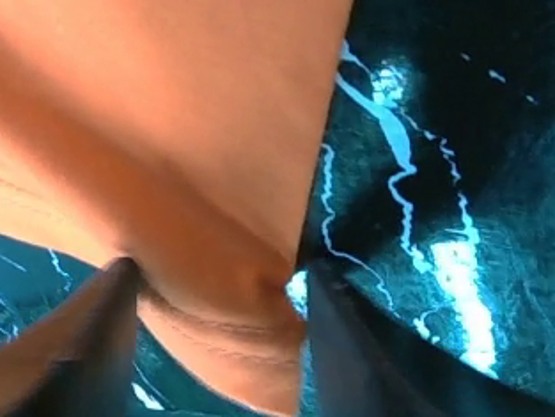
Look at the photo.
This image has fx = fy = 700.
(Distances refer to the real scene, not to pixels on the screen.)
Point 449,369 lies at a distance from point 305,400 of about 10 cm.
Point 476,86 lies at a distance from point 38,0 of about 8 cm.
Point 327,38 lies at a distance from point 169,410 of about 16 cm.
